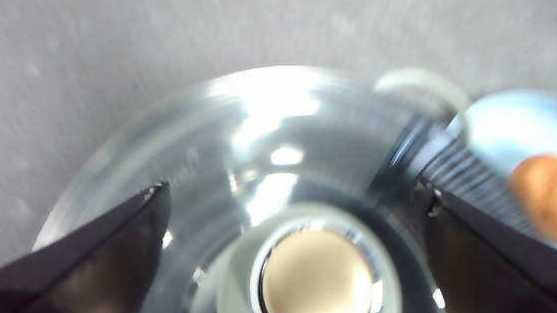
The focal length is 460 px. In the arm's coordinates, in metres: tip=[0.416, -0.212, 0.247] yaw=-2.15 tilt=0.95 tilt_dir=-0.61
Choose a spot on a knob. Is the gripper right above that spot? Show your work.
Knob: at (317, 281)
Going straight down, the gripper lands at: (287, 239)
Offset right in the image ≈ 0.011 m
Offset up in the image ≈ -0.015 m
Image right, in the arm's axes = (cos(yaw), sin(yaw)) = (cos(-2.15), sin(-2.15)) = (-0.547, -0.837)
Image up, in the arm's axes = (-sin(yaw), cos(yaw)) = (0.837, -0.547)
Move = offset right × image right + offset up × image up = 0.011 × (-0.547, -0.837) + (-0.015) × (0.837, -0.547) = (-0.019, -0.001) m
Goal = tip + move = (0.416, -0.212) + (-0.019, -0.001) = (0.397, -0.213) m
Distance to move = √((-0.019)² + (-0.001)²) = 0.019 m
Lined up (within 0.02 m)? 0.019 < 0.02, so yes
